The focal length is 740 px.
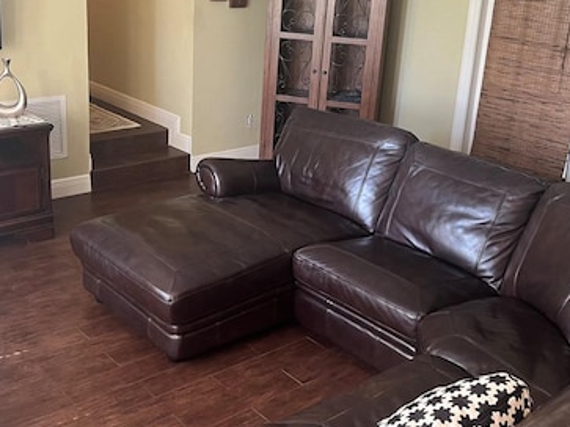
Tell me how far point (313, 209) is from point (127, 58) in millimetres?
3003

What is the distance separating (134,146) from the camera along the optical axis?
5719 mm

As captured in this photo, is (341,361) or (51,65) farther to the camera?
(51,65)

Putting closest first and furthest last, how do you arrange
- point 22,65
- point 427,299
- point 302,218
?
point 427,299 → point 302,218 → point 22,65

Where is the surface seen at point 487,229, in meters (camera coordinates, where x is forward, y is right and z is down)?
(3.32, 0.89, 0.07)

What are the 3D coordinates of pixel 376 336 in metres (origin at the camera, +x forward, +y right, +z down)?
(3.26, 0.39, 0.53)

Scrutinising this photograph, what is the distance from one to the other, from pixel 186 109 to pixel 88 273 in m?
2.33

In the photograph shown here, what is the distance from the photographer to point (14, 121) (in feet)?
14.0

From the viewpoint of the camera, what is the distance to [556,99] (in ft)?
16.1

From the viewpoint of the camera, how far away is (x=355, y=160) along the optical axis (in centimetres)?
393

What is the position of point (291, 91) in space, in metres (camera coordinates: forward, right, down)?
(5.83, 0.05, -0.96)

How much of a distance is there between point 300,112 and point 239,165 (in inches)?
20.7

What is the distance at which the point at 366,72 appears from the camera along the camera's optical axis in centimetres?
550

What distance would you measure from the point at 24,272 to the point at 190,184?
179 centimetres

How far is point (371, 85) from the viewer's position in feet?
18.0

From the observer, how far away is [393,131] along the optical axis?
3928mm

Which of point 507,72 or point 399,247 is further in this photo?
point 507,72

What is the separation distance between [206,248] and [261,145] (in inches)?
107

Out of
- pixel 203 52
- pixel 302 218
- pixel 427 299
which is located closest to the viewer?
pixel 427 299

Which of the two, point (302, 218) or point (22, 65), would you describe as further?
point (22, 65)

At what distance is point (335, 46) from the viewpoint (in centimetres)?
554

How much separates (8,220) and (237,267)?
1.75 metres

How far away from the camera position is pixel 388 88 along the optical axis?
584 cm
